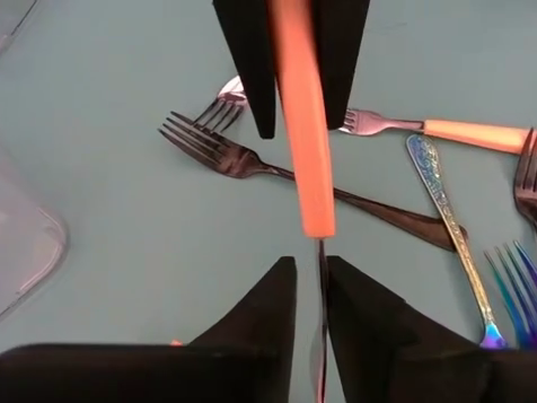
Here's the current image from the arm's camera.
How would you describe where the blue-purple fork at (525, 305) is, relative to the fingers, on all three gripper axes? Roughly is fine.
5 in to the right, then 3 in down, then 3 in forward

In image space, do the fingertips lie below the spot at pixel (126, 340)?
no

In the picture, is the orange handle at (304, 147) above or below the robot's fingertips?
above

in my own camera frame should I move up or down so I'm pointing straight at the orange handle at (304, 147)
up

